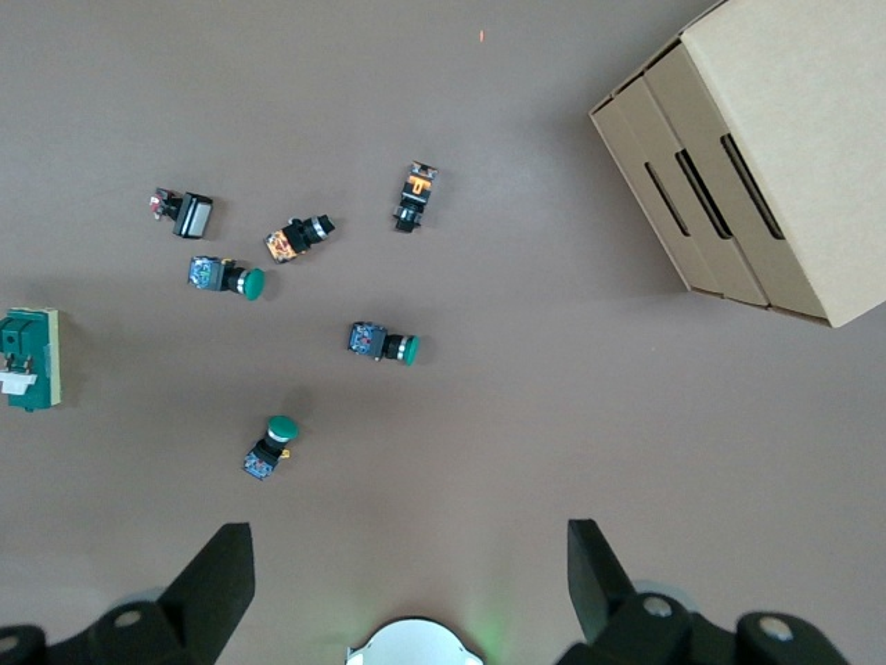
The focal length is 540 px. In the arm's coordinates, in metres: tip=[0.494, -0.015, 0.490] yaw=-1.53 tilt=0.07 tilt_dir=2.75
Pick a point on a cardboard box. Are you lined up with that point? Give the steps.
Cardboard box: pixel (742, 137)
Where the gripper would land: (445, 310)
Offset right in the picture ≈ 0.215 m
Offset up in the picture ≈ 0.155 m
Picture right, in the arm's axes = (cos(yaw), sin(yaw)) = (cos(-1.53), sin(-1.53)) = (0.041, -0.999)
Picture up, in the arm's axes = (-sin(yaw), cos(yaw)) = (0.999, 0.041)
Move = offset right × picture right + offset up × picture up = 0.215 × (0.041, -0.999) + 0.155 × (0.999, 0.041) = (0.164, -0.208) m
Target = tip + move = (0.494, -0.015) + (0.164, -0.208) = (0.658, -0.223) m
Distance to move = √(0.164² + (-0.208)²) = 0.265 m
Lined up (within 0.02 m)? 0.265 ≥ 0.02, so no
